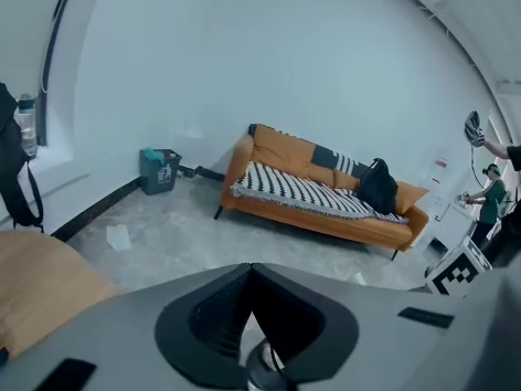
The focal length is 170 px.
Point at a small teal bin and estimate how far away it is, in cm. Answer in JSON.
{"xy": [158, 169], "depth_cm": 101.9}
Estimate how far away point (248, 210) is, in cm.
99.1
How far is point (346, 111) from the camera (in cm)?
130.8
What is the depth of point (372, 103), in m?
1.26
